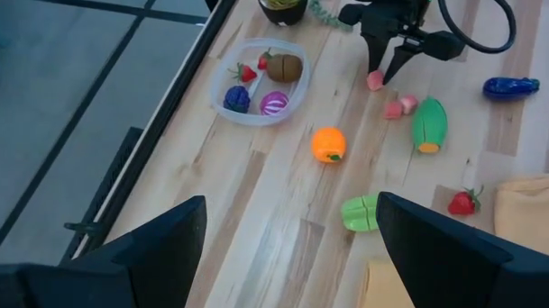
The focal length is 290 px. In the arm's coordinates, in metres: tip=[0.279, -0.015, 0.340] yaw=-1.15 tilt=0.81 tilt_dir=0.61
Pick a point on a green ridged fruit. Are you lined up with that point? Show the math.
Green ridged fruit: pixel (429, 118)
Where the gripper would land if it went straight down: (316, 271)
Error right in the picture ≈ 0.180 m
Error up in the picture ≈ 0.204 m
Picture right, in the arm's axes = (cos(yaw), sin(yaw)) = (cos(-1.15), sin(-1.15)) = (0.408, -0.913)
Picture up, in the arm's axes = (-sin(yaw), cos(yaw)) = (0.913, 0.408)
Move = error right × picture right + error up × picture up = 0.180 × (0.408, -0.913) + 0.204 × (0.913, 0.408) = (0.260, -0.081) m
Goal = tip + move = (0.279, -0.015) + (0.260, -0.081) = (0.539, -0.096) m
Distance to move = √(0.260² + (-0.081)²) = 0.272 m
Lined up (within 0.02 m)? 0.272 ≥ 0.02, so no
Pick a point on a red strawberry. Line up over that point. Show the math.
Red strawberry: pixel (465, 203)
Where the gripper would land if it went straight down: (316, 271)
Error right in the picture ≈ 0.203 m
Error up in the picture ≈ 0.079 m
Picture right, in the arm's axes = (cos(yaw), sin(yaw)) = (cos(-1.15), sin(-1.15)) = (0.408, -0.913)
Picture up, in the arm's axes = (-sin(yaw), cos(yaw)) = (0.913, 0.408)
Move = error right × picture right + error up × picture up = 0.203 × (0.408, -0.913) + 0.079 × (0.913, 0.408) = (0.155, -0.153) m
Goal = tip + move = (0.279, -0.015) + (0.155, -0.153) = (0.434, -0.168) m
Distance to move = √(0.155² + (-0.153)²) = 0.218 m
Lined up before moving (within 0.02 m)? 0.218 ≥ 0.02, so no
